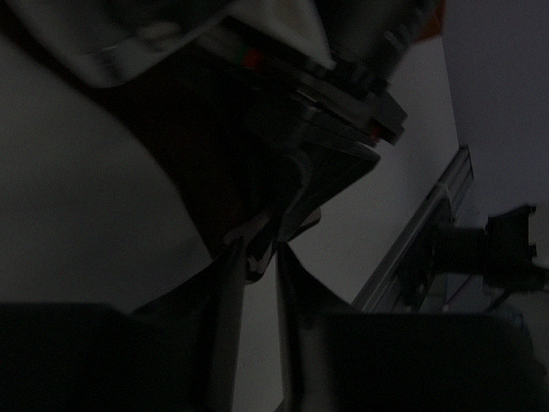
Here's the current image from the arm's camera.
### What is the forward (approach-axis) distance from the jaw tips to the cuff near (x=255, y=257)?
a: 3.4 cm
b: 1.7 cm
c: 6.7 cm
b

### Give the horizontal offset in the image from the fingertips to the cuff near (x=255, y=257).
left: 0.4 cm

